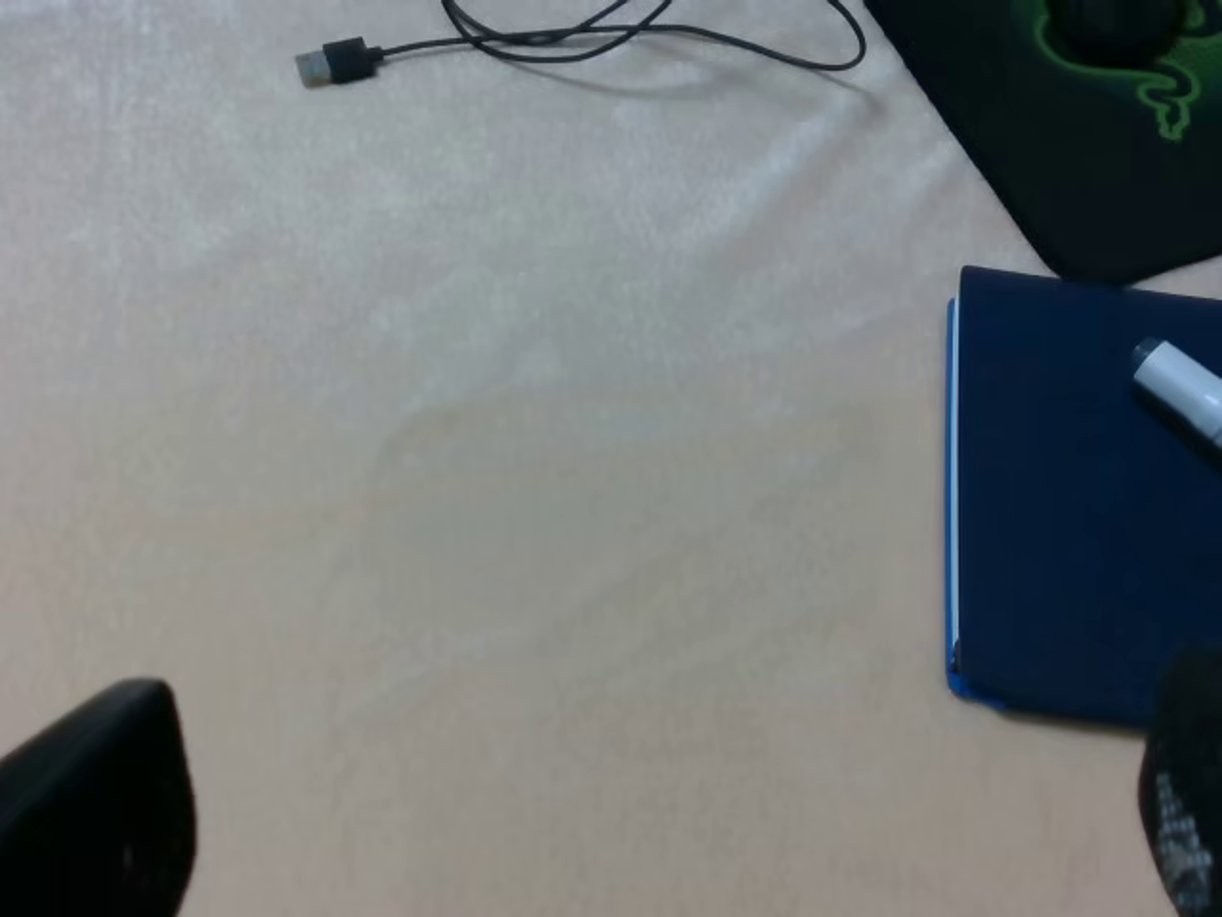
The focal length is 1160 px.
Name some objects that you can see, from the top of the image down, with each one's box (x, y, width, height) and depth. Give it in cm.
black mouse pad: [865, 0, 357, 283], 47.0 cm
black USB cable: [296, 0, 571, 88], 48.9 cm
dark blue notebook: [947, 267, 275, 461], 37.5 cm
white marker: [1132, 338, 90, 111], 39.9 cm

